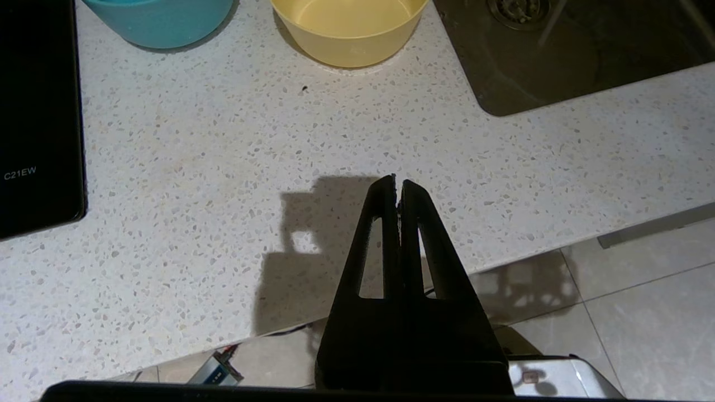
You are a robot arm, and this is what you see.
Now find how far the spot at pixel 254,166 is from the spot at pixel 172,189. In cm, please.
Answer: 5.9 centimeters
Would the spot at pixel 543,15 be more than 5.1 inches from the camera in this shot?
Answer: yep
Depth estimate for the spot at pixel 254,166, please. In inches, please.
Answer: 10.2 inches
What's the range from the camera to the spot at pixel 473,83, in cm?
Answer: 27.9 centimeters
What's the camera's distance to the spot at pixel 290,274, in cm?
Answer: 23.5 centimeters
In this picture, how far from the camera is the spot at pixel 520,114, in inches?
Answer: 10.7 inches
